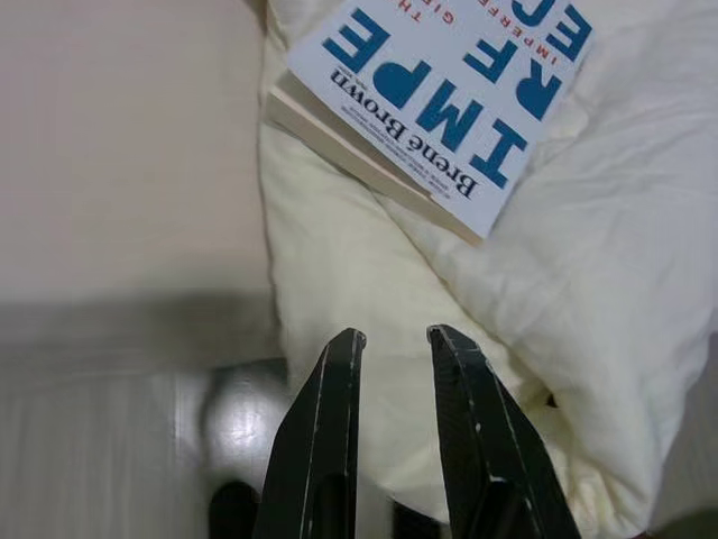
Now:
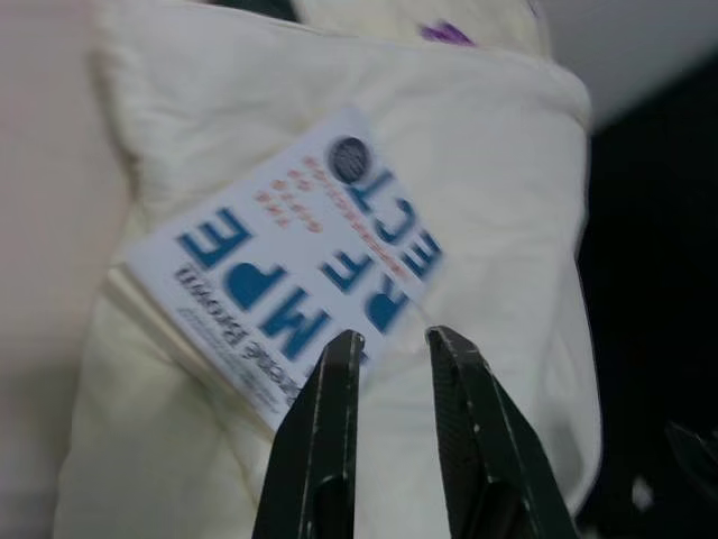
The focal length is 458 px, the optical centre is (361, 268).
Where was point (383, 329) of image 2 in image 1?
[538, 113]
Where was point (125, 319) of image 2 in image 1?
[288, 139]
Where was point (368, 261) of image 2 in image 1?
[511, 46]
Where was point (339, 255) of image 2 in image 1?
[479, 43]
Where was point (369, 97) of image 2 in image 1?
out of view
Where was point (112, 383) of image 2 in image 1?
[292, 195]
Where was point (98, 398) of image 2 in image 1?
[283, 208]
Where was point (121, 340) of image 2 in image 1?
[290, 158]
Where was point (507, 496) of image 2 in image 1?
on the gripper
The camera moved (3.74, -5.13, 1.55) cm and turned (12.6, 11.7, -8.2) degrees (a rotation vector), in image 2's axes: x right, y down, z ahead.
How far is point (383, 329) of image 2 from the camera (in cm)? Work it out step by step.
Same point in image 1: (538, 113)
Lens distortion: small
With the camera's turn undone = (538, 113) rotated by (-12.6, -11.7, 8.2) degrees = (443, 242)
Shift in y = 242 - 329 = -87 px
Pixels from centre = 242 - 268 = -26 px
Depth = (focal length * move down - pixels from centre * move ahead) / shift = (458 * (-5.13) - (-26) * 1.55) / (-87) = (-2349.54 - (-40.3)) / (-87) = -2309.24 / (-87) = 26.5 cm
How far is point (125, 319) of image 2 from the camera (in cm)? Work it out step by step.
Same point in image 1: (288, 139)
Lens distortion: small
With the camera's turn undone = (288, 139) rotated by (-12.6, -11.7, 8.2) degrees = (205, 223)
Shift in y = 223 - 319 = -96 px
Pixels from centre = 223 - 268 = -45 px
Depth = (focal length * move down - pixels from centre * move ahead) / shift = (458 * (-5.13) - (-45) * 1.55) / (-96) = (-2349.54 - (-69.75)) / (-96) = -2279.79 / (-96) = 23.7 cm
